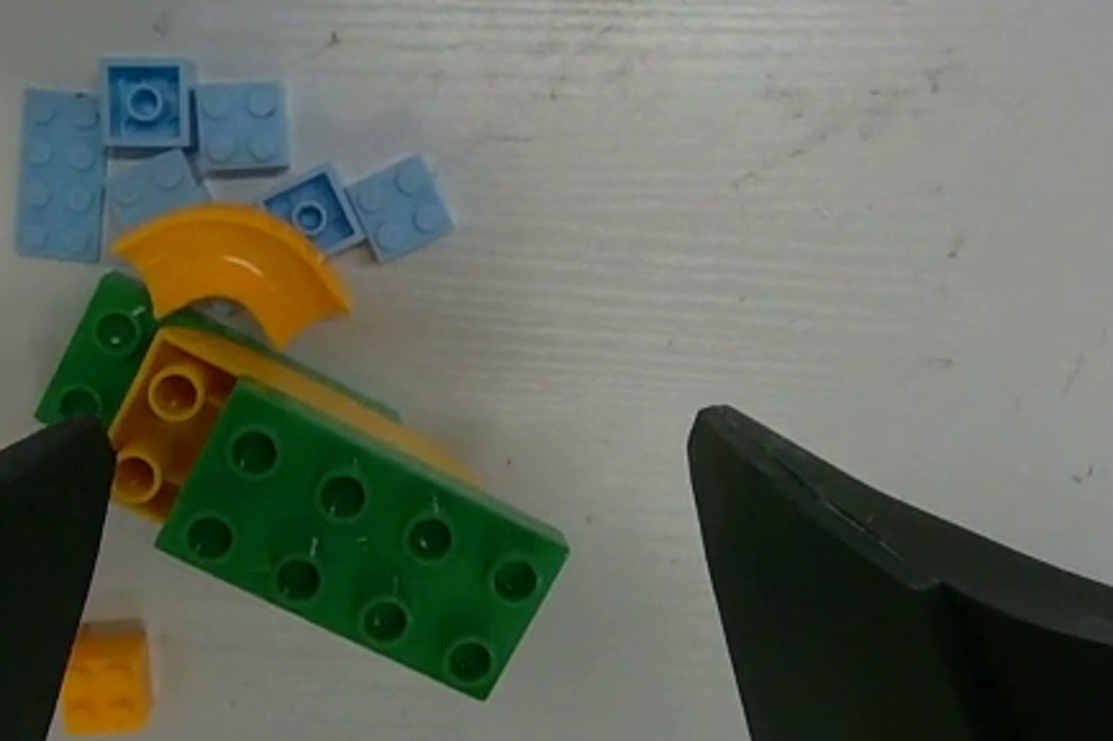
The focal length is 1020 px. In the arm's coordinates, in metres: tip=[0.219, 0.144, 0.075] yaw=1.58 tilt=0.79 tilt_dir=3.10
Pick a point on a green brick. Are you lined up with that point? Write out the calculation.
Green brick: pixel (301, 511)
Spot straight below the gripper: (394, 373)
Offset right in the picture ≈ -0.015 m
Offset up in the picture ≈ -0.017 m
Picture right, in the arm's axes = (cos(yaw), sin(yaw)) = (cos(1.58), sin(1.58)) = (-0.009, 1.000)
Picture up, in the arm's axes = (-sin(yaw), cos(yaw)) = (-1.000, -0.009)
Move = offset right · picture right + offset up · picture up = -0.015 · (-0.009, 1.000) + (-0.017) · (-1.000, -0.009) = (0.017, -0.015) m
Goal = tip + move = (0.219, 0.144) + (0.017, -0.015) = (0.236, 0.129) m
Length of the move = √(0.017² + (-0.015)²) = 0.023 m
Lined up (within 0.02 m)? 0.023 ≥ 0.02, so no
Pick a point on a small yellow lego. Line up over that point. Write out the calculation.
Small yellow lego: pixel (106, 680)
Spot straight below the gripper: (394, 373)
Offset right in the picture ≈ -0.058 m
Offset up in the picture ≈ -0.060 m
Picture right, in the arm's axes = (cos(yaw), sin(yaw)) = (cos(1.58), sin(1.58)) = (-0.009, 1.000)
Picture up, in the arm's axes = (-sin(yaw), cos(yaw)) = (-1.000, -0.009)
Move = offset right · picture right + offset up · picture up = -0.058 · (-0.009, 1.000) + (-0.060) · (-1.000, -0.009) = (0.061, -0.057) m
Goal = tip + move = (0.219, 0.144) + (0.061, -0.057) = (0.280, 0.087) m
Length of the move = √(0.061² + (-0.057)²) = 0.083 m
Lined up before the move (within 0.02 m)? 0.083 ≥ 0.02, so no
